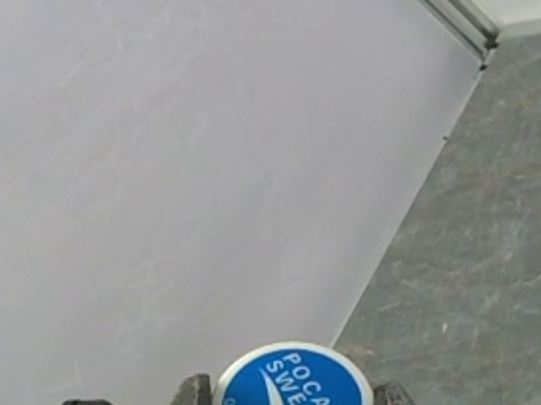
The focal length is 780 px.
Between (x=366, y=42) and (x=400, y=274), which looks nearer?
(x=400, y=274)

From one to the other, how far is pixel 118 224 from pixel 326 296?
0.251 meters

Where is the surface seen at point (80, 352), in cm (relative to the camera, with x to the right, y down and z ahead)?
(-19.0, 15.1, 78.1)

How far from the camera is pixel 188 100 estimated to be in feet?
2.665

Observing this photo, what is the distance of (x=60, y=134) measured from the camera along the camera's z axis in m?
0.764

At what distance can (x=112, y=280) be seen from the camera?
0.790 m

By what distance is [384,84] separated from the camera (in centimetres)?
90.3

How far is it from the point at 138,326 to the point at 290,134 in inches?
10.24

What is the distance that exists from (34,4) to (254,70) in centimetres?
22.1

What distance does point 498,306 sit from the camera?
2.120 ft

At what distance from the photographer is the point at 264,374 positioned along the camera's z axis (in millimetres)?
138

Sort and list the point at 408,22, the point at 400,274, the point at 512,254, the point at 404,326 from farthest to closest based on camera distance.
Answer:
the point at 408,22 > the point at 400,274 > the point at 404,326 > the point at 512,254

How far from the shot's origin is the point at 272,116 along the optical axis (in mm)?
850

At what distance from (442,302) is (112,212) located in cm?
33.3

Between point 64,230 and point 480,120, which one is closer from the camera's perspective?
point 64,230

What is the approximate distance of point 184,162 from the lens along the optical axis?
0.814 meters

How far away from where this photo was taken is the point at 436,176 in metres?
0.830

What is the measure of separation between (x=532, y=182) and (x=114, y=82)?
404mm

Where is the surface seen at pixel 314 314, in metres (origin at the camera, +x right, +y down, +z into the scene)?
(0.051, 0.128, 0.883)

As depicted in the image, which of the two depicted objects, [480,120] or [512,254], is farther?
[480,120]

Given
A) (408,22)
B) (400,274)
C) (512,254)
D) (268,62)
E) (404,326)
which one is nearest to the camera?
(512,254)

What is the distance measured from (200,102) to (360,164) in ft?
0.650

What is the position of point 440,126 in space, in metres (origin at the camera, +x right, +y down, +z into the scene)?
(0.196, -0.086, 0.910)
